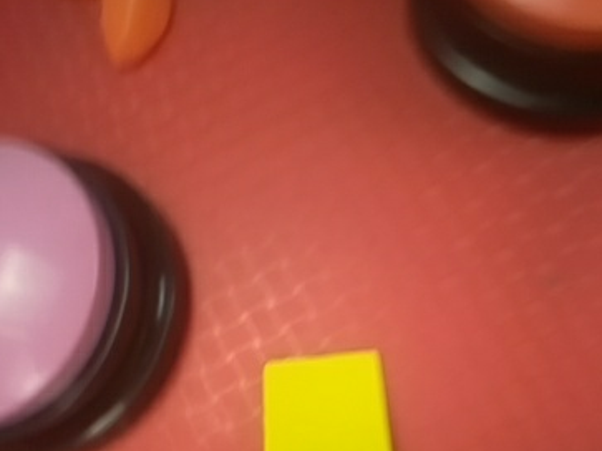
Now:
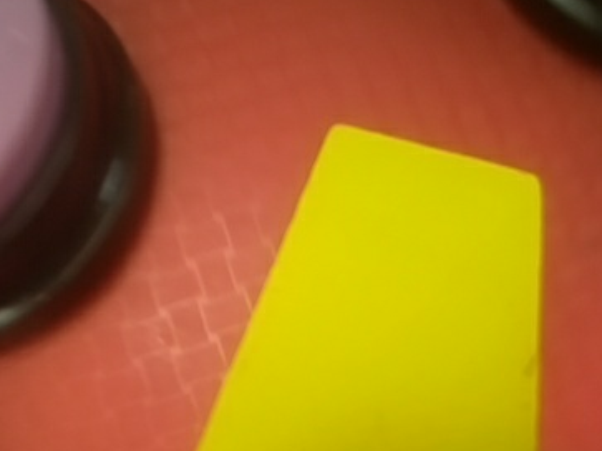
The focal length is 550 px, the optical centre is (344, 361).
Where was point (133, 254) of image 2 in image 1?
[185, 357]
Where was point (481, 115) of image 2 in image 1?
[440, 191]
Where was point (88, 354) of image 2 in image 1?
[164, 440]
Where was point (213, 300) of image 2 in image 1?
[251, 383]
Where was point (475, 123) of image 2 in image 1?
[436, 200]
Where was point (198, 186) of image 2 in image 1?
[225, 295]
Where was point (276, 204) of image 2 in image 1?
[287, 298]
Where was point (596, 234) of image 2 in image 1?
[552, 273]
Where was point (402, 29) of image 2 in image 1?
[364, 132]
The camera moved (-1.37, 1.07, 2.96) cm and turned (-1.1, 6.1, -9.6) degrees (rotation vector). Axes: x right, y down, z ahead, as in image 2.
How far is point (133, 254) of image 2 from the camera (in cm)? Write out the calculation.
Same point in image 1: (185, 357)
Lens distortion: small
Corrected for the turn = (185, 357) rotated by (1.1, -6.1, 9.6) degrees = (123, 314)
Parallax in y = 314 - 254 = 60 px
Pixels from centre = 314 - 361 = -47 px
Depth = (focal length · move down - pixels from centre · move ahead) / parallax = (550 · 1.07 - (-47) · 2.96) / 60 = (588.5 - (-139.12)) / 60 = 727.62 / 60 = 12.1 cm
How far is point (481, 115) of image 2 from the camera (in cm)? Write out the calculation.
Same point in image 1: (440, 191)
Lens distortion: small
Corrected for the turn = (440, 191) rotated by (1.1, -6.1, 9.6) degrees = (409, 196)
Parallax in y = 196 - 115 = 81 px
Pixels from centre = 196 - 361 = -165 px
Depth = (focal length · move down - pixels from centre · move ahead) / parallax = (550 · 1.07 - (-165) · 2.96) / 81 = (588.5 - (-488.4)) / 81 = 1076.9 / 81 = 13.3 cm
